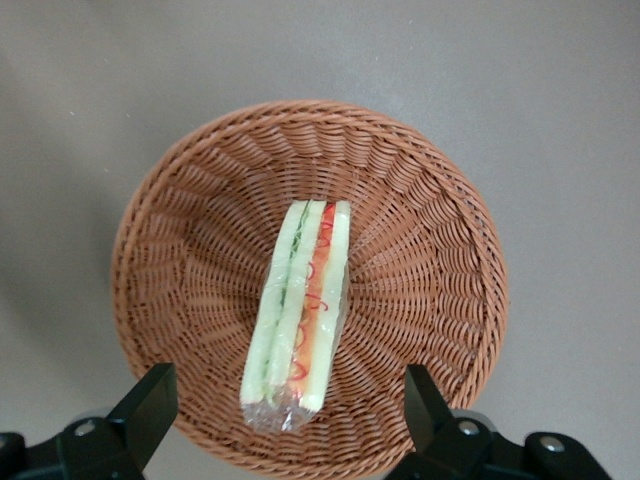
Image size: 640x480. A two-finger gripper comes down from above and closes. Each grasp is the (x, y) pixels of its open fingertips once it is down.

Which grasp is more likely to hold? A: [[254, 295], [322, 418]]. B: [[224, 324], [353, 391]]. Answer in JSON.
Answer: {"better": "B", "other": "slips"}

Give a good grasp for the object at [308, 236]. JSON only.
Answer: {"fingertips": [[234, 345], [350, 331]]}

